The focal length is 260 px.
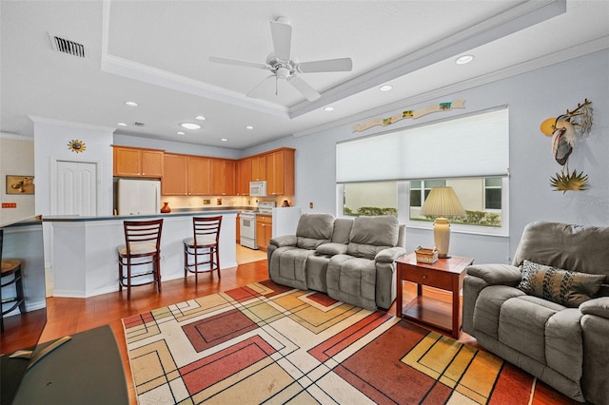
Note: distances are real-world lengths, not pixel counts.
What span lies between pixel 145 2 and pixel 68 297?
349 cm

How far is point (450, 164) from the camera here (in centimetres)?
342

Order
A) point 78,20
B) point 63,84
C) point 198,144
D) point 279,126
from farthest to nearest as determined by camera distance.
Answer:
point 198,144
point 279,126
point 63,84
point 78,20

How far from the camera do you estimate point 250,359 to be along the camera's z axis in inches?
79.7

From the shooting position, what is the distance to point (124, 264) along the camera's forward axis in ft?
10.6

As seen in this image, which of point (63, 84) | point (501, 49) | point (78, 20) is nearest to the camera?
point (78, 20)

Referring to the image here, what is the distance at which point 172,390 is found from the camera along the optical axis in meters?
1.71

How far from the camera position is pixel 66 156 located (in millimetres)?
4785

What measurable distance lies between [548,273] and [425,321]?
1.07 m

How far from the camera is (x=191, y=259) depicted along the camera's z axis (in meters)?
4.26

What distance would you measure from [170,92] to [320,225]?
110 inches

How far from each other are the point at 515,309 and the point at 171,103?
459 cm

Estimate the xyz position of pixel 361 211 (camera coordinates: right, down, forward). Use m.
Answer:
(1.02, 0.16, 4.62)

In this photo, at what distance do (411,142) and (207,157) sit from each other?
5.21 m

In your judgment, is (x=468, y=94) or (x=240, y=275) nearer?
(x=468, y=94)

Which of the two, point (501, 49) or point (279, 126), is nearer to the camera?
point (501, 49)

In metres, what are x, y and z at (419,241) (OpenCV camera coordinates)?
(1.65, 0.57, 3.71)

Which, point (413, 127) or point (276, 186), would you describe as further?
point (276, 186)

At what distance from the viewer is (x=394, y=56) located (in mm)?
2938

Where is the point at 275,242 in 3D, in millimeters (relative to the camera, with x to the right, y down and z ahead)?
(-435, 607, 3855)

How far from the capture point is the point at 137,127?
5223 millimetres

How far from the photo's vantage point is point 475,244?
125 inches

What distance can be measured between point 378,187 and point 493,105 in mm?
1874
